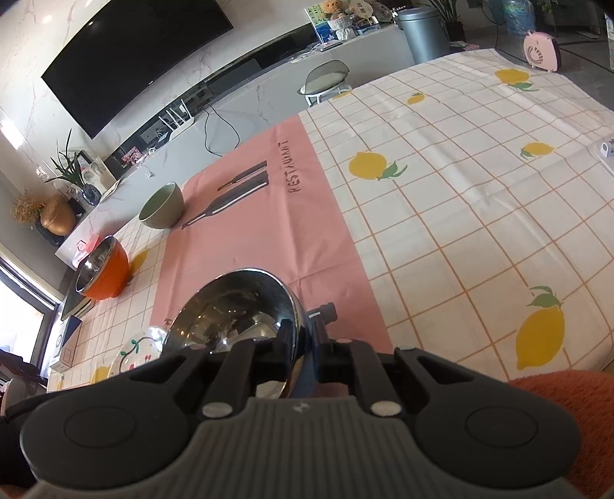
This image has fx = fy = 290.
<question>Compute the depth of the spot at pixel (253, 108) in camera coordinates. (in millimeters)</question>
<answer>about 1489mm</answer>
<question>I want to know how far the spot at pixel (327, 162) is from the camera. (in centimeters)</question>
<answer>about 38.3cm</answer>
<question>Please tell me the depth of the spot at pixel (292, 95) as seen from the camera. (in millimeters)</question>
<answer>about 1467mm</answer>
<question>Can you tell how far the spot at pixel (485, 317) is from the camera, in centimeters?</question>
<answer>about 17.7cm</answer>
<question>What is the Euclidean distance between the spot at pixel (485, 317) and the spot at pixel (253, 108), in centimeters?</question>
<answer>about 164.9cm</answer>
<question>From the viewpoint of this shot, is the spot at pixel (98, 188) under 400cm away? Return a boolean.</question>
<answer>true</answer>
